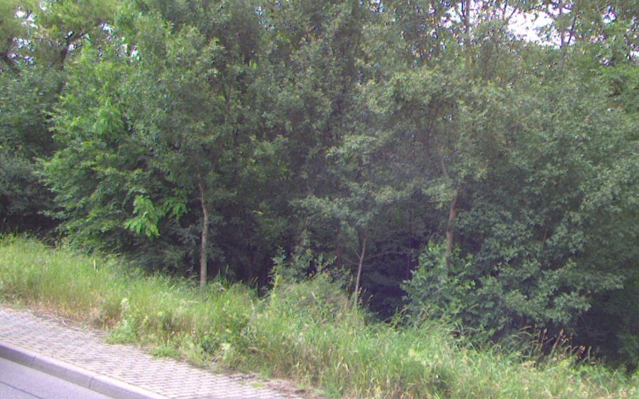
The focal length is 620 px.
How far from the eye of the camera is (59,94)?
20650 millimetres

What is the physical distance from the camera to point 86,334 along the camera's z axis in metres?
8.33

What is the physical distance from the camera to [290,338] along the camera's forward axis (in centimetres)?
653

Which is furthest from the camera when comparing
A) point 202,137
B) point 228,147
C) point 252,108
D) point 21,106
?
point 21,106

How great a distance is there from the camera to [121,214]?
15.5 meters

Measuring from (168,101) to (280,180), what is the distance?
130 inches

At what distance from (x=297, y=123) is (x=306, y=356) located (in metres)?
7.94

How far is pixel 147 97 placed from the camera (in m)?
13.5

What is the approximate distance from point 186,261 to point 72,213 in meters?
3.85

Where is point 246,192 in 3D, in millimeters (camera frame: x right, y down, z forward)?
(-1625, -114, 14583)

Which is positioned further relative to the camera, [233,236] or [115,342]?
[233,236]

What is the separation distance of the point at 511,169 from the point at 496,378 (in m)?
7.37

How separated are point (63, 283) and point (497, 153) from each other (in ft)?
23.1

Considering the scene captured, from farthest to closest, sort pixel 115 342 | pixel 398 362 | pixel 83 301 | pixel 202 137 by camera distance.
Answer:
pixel 202 137, pixel 83 301, pixel 115 342, pixel 398 362

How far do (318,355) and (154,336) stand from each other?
250 centimetres

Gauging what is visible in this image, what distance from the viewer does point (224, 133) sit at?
13.6 meters

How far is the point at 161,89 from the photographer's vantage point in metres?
13.4

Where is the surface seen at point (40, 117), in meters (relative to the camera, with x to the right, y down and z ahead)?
(-8.30, -2.31, 20.20)

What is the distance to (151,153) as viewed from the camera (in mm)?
15495

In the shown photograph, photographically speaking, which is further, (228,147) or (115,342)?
(228,147)

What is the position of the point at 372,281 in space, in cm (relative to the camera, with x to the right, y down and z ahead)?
(167, 247, 1924)

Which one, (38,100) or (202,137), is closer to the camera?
(202,137)

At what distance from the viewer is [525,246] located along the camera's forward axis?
387 inches
